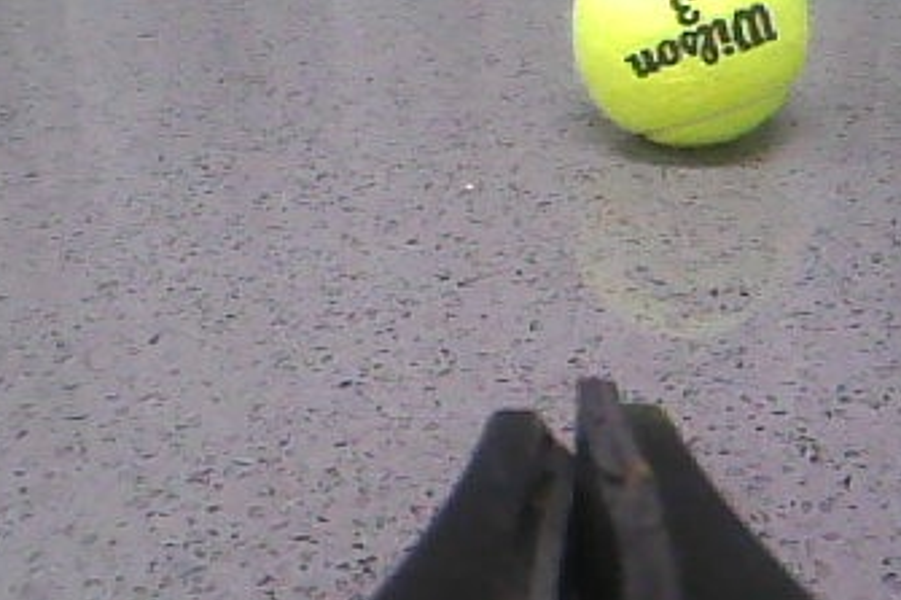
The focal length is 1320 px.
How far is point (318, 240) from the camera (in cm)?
33.6
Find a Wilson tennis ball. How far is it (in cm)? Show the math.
Pixel: (689, 6)
Opposite edges: (574, 26), (808, 26)
Span in the image = 808 - 574 = 234 px
Real span ≈ 6.5 cm
Depth = focal length × real span / span in the image = 1320 × 6.5 / 234 = 36.7 cm
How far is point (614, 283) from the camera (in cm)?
31.4
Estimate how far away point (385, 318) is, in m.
0.300
